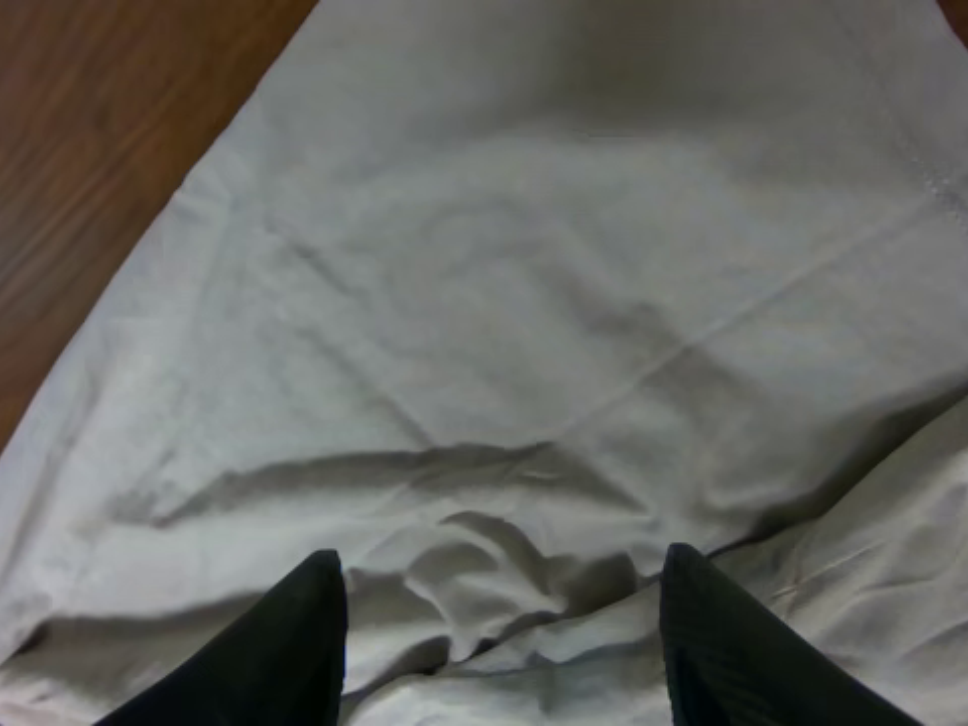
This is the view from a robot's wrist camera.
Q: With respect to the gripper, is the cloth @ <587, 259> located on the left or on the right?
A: right
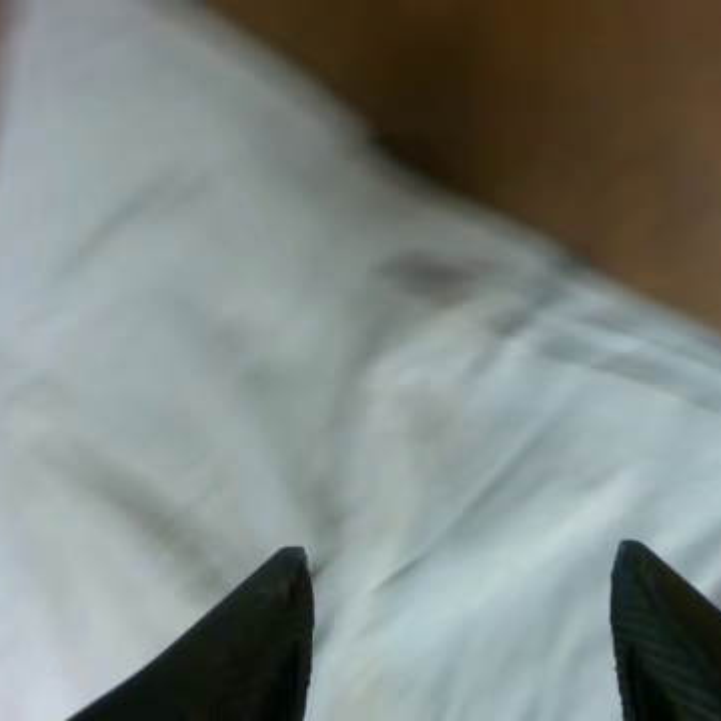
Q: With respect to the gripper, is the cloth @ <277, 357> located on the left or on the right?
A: left
